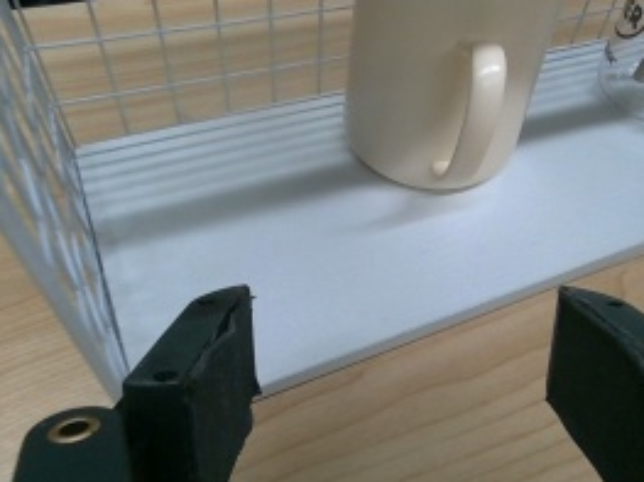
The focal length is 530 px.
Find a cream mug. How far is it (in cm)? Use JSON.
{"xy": [437, 84], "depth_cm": 19.9}
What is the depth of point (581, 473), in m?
0.190
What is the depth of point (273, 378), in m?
0.186
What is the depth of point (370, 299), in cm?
21.0
